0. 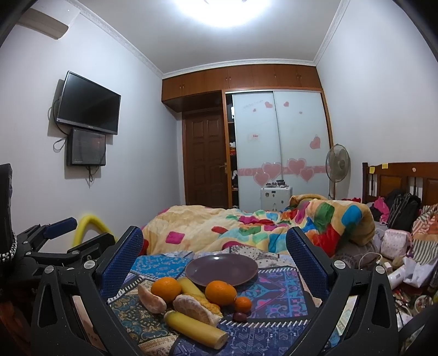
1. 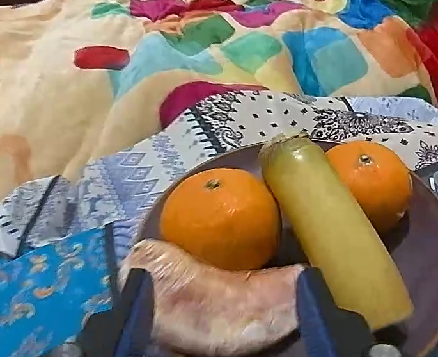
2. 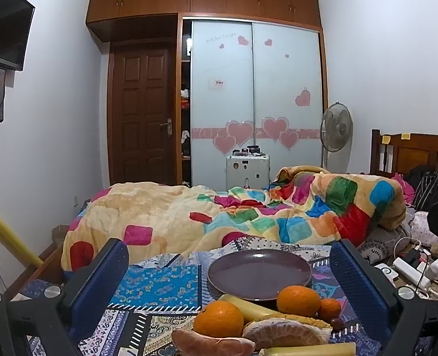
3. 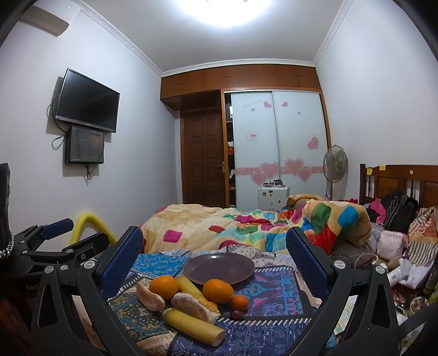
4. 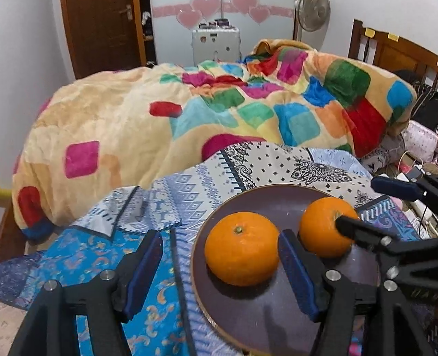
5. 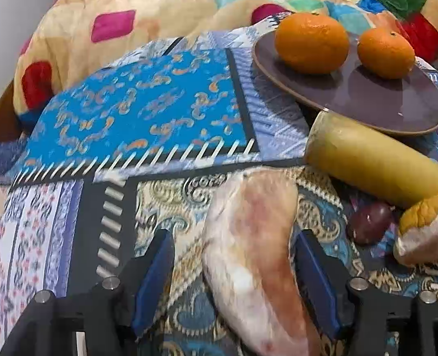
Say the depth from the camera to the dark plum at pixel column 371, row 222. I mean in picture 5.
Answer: roughly 11.2 cm
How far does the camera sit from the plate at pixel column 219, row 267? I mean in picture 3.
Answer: roughly 44.3 cm
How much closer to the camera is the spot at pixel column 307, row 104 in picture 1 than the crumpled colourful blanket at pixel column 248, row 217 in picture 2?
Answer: 48.0 cm
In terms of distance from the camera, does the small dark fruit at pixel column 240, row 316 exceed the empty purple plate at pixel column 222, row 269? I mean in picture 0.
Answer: no
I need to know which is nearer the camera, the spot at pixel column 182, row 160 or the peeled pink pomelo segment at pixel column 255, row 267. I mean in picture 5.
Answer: the peeled pink pomelo segment at pixel column 255, row 267
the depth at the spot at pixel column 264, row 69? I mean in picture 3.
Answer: roughly 206.4 cm
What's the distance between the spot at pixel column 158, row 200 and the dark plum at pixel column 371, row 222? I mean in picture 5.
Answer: roughly 11.8 cm
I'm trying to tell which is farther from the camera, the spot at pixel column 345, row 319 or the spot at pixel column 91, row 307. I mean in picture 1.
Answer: the spot at pixel column 91, row 307
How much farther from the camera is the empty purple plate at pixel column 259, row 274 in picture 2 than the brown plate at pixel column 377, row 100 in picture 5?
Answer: 26.2 cm
